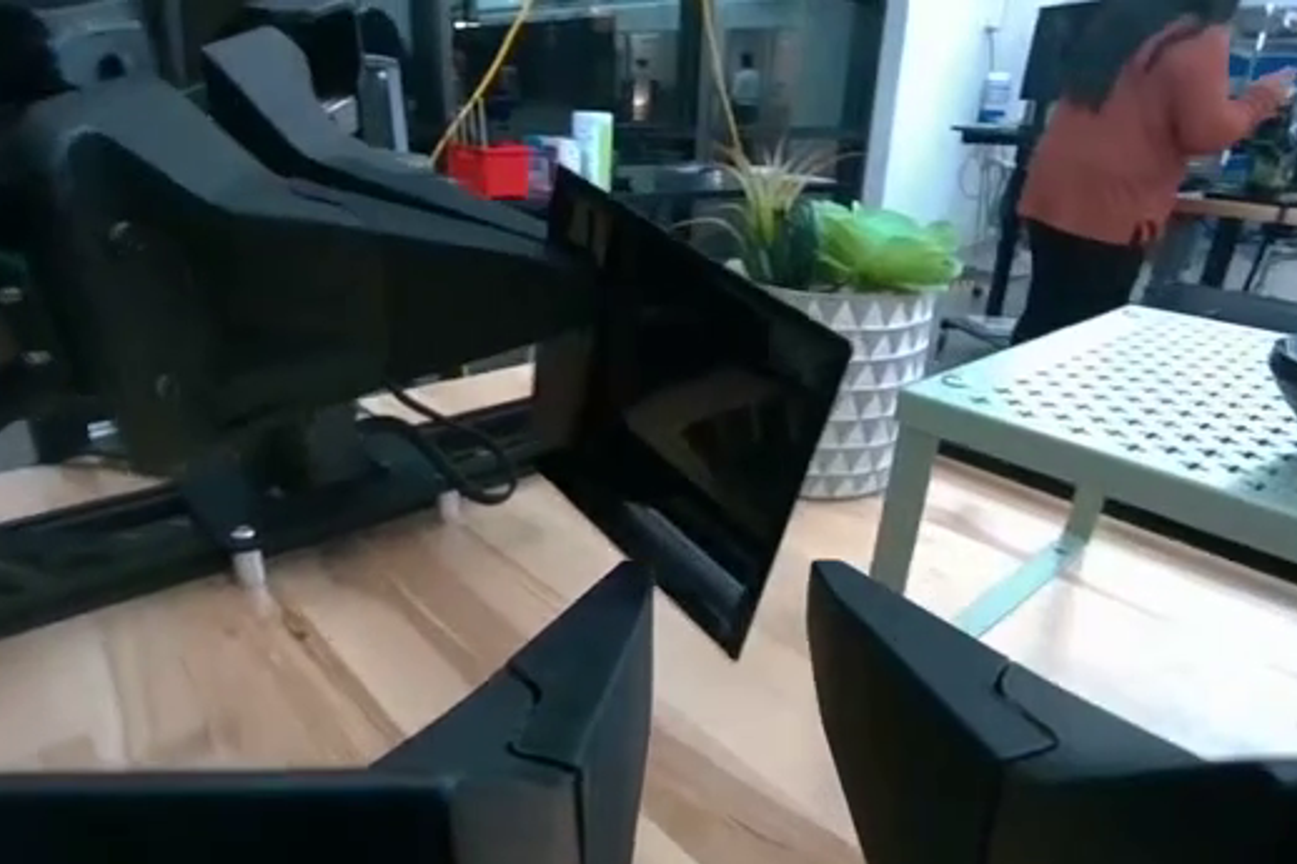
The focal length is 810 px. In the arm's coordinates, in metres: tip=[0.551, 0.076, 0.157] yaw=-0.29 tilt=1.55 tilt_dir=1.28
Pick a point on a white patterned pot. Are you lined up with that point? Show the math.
White patterned pot: at (885, 324)
Where the gripper would land if lowered straight down: below the picture
Offset right in the picture ≈ 0.112 m
Offset up in the picture ≈ 0.352 m
Picture right, in the arm's axes = (cos(yaw), sin(yaw)) = (cos(-0.29), sin(-0.29)) = (0.958, -0.286)
Picture up, in the arm's axes = (-sin(yaw), cos(yaw)) = (0.286, 0.958)
Move = offset right · picture right + offset up · picture up = 0.112 · (0.958, -0.286) + 0.352 · (0.286, 0.958) = (0.208, 0.305) m
New position = tip + move = (0.551, 0.076) + (0.208, 0.305) = (0.759, 0.381) m
Length of the move = √(0.208² + 0.305²) = 0.369 m
Lined up (within 0.02 m)? 0.369 ≥ 0.02, so no
